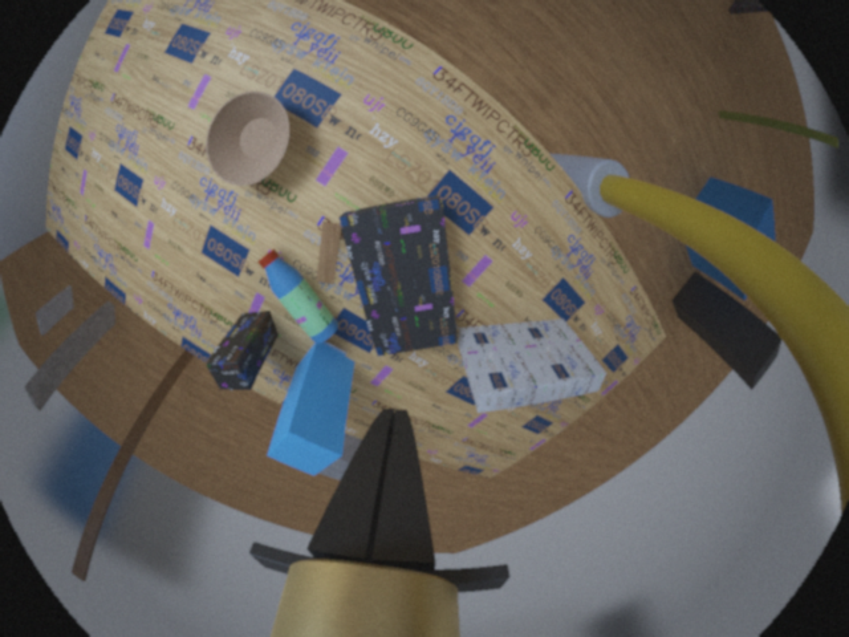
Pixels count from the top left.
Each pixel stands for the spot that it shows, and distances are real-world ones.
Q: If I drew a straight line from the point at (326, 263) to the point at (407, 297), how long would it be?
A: 12.4 centimetres
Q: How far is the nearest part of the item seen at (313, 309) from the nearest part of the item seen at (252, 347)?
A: 4.7 centimetres
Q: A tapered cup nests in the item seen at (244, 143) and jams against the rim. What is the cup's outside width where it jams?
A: 11.3 centimetres
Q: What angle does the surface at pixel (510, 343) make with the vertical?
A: 0 degrees
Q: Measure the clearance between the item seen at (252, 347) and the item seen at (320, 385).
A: 5.8 centimetres
